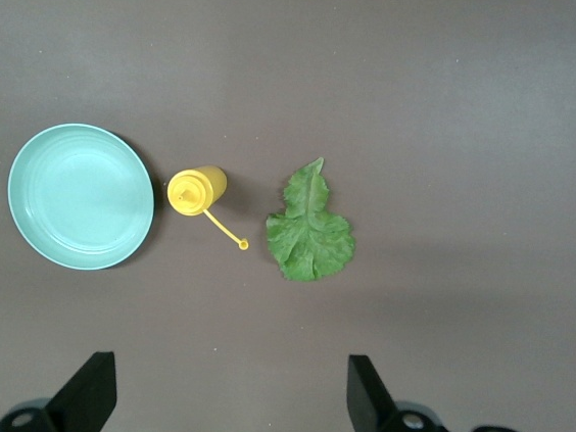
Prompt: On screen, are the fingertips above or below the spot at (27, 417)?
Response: above

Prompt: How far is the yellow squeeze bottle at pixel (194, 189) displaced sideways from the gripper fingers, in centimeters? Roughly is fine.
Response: left 5cm

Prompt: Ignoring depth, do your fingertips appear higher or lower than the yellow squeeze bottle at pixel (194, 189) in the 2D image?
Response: lower

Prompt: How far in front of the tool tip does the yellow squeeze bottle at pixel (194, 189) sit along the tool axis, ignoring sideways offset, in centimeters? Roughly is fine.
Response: 24cm

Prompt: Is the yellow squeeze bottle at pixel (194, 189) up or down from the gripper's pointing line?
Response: up

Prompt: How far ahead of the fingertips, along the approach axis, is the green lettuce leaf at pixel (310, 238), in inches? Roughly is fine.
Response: 15in

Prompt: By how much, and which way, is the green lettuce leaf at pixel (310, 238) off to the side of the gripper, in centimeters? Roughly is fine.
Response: right 8cm

